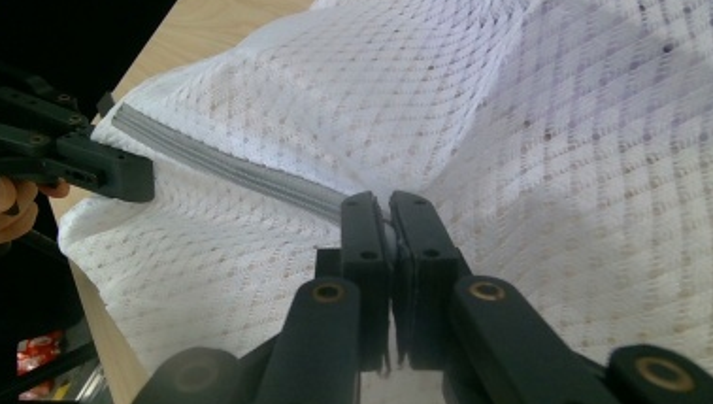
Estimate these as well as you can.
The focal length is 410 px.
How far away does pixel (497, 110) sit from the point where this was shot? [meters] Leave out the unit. 0.142
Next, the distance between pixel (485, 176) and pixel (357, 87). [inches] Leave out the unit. 2.3
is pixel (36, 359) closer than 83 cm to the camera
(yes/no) No.
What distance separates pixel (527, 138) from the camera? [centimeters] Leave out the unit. 13.5
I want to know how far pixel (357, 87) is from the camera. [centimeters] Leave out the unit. 15.7
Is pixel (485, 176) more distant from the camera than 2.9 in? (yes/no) Yes.
